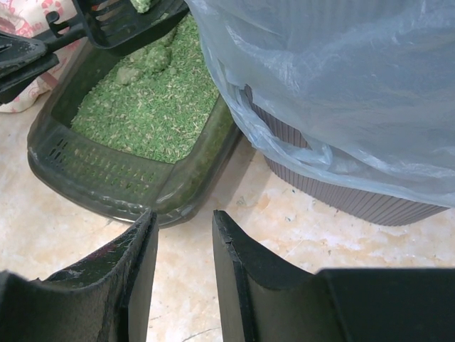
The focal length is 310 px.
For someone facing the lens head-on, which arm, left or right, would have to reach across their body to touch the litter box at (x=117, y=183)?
Left
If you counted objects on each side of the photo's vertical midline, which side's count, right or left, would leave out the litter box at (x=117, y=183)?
Right
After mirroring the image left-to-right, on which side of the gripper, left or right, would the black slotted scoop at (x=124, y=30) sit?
Right
